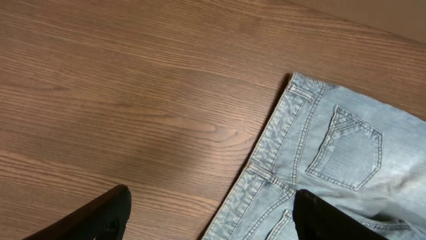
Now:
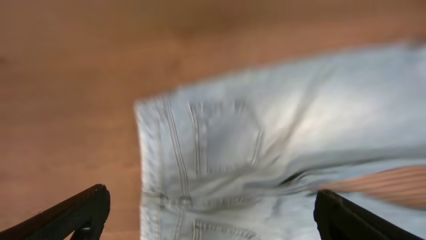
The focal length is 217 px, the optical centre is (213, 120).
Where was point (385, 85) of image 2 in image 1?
out of view
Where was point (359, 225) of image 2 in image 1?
on the gripper
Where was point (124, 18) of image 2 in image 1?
out of view
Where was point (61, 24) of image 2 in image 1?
out of view
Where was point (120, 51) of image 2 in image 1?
out of view
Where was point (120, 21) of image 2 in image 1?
out of view
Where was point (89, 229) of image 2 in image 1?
on the gripper
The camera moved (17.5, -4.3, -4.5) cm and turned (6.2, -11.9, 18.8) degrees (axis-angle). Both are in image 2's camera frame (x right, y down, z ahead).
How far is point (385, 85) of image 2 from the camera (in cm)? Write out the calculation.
Match in image 1: out of view, so can't triangulate
Depth by eye ~ 36.8 cm
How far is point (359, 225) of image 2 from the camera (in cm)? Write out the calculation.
Match in image 1: it moves with the camera, so can't triangulate
Depth by eye ~ 6.7 cm
